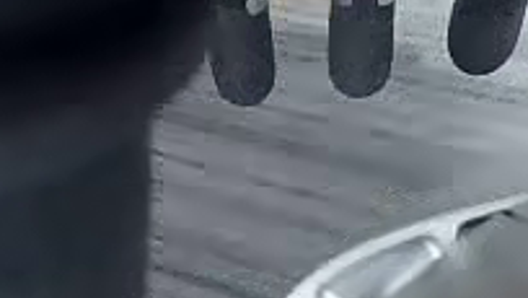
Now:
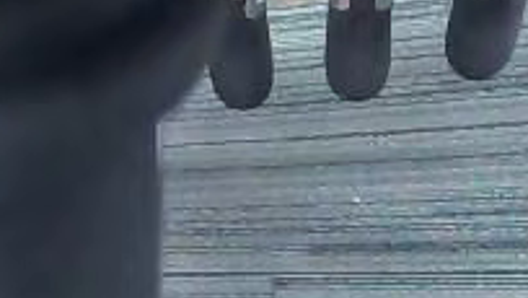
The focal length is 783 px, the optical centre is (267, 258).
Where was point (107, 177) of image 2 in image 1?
on the gripper
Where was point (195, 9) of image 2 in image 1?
on the gripper
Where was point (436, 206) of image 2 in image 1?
hidden
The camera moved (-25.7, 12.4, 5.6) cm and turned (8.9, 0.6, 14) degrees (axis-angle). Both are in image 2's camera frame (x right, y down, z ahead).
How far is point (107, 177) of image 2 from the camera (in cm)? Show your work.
In image 1: it moves with the camera, so can't triangulate
Depth by eye: about 6.1 cm
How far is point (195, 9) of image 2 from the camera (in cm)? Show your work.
In image 1: it moves with the camera, so can't triangulate
Depth by eye: about 6.4 cm
